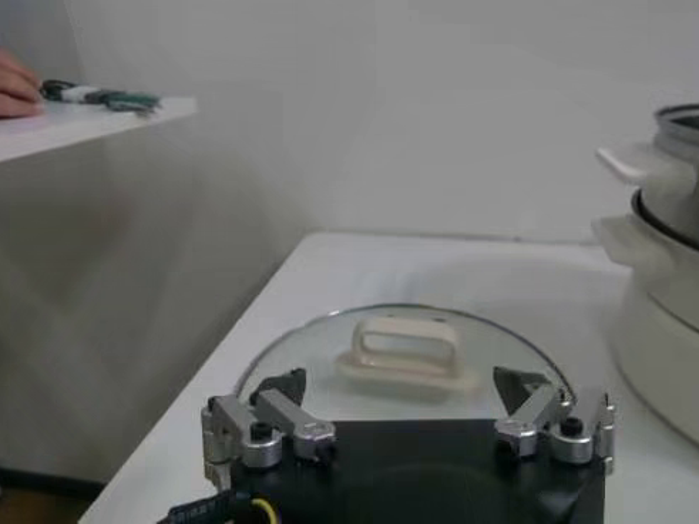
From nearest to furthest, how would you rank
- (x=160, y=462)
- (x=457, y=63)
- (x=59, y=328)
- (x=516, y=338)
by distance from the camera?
(x=160, y=462), (x=516, y=338), (x=457, y=63), (x=59, y=328)

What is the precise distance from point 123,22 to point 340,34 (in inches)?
12.68

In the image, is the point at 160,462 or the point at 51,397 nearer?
the point at 160,462

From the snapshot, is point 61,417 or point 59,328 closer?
point 59,328

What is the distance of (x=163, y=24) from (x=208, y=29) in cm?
6.9

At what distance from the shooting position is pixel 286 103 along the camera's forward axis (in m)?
0.685

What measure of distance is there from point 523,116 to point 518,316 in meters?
0.289

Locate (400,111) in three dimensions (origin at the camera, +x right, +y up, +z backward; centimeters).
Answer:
(7.2, 21.0, -65.3)

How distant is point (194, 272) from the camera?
0.836m

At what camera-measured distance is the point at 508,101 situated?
0.616 metres

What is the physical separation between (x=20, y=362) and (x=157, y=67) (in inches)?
28.58

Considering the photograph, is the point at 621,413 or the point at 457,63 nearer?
the point at 621,413

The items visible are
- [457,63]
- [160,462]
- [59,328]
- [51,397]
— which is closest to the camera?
[160,462]

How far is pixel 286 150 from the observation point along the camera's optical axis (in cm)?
71.2

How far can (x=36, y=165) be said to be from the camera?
81.9 cm

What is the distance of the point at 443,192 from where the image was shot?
684 mm

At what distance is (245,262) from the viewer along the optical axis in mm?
805

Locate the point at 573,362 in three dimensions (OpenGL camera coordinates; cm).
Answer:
(20.7, -9.3, -41.9)

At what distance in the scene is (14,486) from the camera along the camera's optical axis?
121.5 cm

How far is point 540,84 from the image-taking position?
0.599 meters

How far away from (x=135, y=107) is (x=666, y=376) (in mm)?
546

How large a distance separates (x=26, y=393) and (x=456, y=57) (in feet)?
3.670

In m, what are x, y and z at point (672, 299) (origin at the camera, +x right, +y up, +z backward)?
(0.235, -0.027, -0.323)
